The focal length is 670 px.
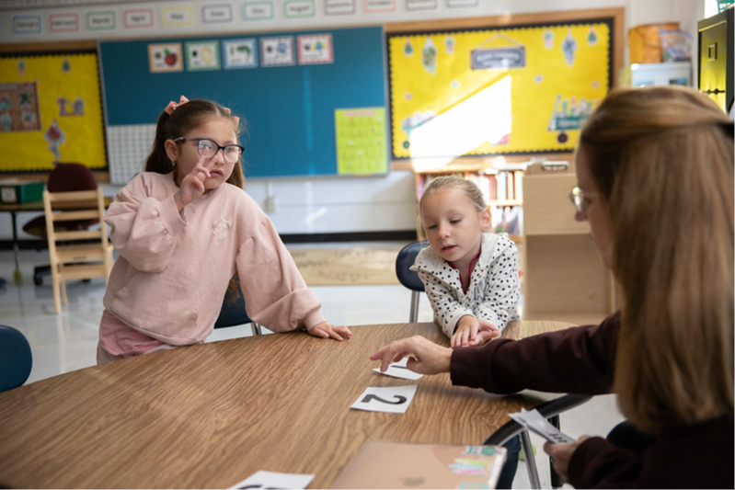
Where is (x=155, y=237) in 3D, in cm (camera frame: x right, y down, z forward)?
(-48, -2, 151)

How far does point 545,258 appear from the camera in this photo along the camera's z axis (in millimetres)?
3309

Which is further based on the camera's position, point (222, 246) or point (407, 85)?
point (407, 85)

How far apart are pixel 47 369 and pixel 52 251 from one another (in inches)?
55.3

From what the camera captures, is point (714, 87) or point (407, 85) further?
point (407, 85)

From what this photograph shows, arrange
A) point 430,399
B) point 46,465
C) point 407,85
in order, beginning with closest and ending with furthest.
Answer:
point 46,465 < point 430,399 < point 407,85

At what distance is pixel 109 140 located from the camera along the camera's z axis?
661 centimetres

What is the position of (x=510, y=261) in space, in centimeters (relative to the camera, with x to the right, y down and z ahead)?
(35, 4, 164)

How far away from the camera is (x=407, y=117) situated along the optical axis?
6.31 m

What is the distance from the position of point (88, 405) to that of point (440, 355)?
0.61 meters

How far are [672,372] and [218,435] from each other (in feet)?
2.12

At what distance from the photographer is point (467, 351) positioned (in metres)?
1.16

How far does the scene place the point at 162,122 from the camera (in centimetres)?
176

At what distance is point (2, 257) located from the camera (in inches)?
265

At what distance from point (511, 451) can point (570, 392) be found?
46cm

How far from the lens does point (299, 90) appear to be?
6336mm

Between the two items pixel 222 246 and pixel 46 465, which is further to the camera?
pixel 222 246

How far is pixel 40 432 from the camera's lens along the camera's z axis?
1026mm

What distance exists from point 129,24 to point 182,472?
6.47 metres

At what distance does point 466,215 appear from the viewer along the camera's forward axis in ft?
5.42

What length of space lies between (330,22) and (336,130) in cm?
99

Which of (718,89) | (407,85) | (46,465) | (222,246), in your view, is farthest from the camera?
(407,85)

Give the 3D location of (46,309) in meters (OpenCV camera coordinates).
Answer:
(-2.20, 0.44, 4.57)
